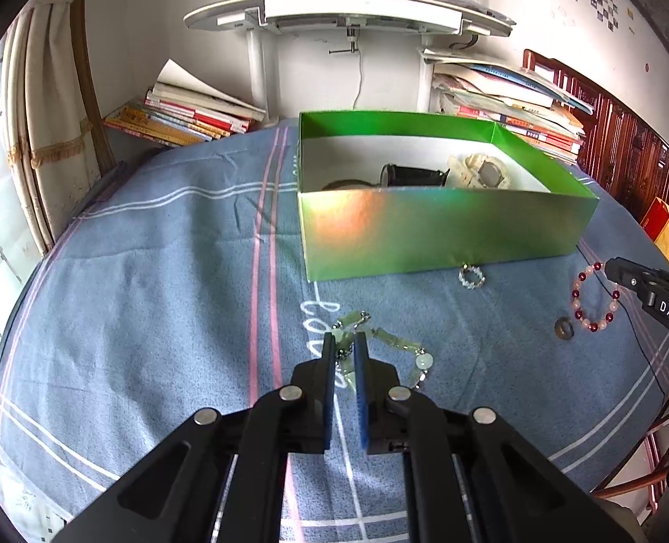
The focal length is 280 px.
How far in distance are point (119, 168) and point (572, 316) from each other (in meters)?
0.687

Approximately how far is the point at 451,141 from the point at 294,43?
408mm

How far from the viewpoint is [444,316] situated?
0.177 meters

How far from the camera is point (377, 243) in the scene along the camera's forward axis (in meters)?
0.176

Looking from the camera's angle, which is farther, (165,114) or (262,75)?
(262,75)

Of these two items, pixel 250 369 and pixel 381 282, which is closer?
pixel 250 369

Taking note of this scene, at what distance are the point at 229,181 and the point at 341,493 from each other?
0.337 meters

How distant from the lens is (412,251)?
0.186 m

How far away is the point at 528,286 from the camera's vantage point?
19.1cm

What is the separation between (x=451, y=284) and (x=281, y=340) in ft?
0.428

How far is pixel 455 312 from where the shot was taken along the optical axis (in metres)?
0.179

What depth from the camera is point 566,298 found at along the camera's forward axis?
0.586 ft

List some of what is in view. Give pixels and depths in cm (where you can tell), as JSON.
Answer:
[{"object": "white stand pole", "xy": [257, 71], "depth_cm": 41.1}, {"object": "dark ring", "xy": [564, 329]}, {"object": "pale green bead bracelet", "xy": [398, 344]}, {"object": "small silver beaded ring", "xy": [471, 277]}, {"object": "blue striped cloth", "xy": [162, 277], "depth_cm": 20.7}, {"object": "green box", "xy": [437, 236], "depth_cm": 17.7}]

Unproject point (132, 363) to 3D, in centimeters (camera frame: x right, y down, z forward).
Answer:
(-14.4, 6.5, 15.0)

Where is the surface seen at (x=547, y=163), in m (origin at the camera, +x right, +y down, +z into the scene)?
(0.241, -0.123, 0.226)

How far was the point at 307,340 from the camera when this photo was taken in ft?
0.552

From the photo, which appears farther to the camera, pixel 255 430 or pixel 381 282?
pixel 381 282

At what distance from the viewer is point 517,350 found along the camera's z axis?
153 mm
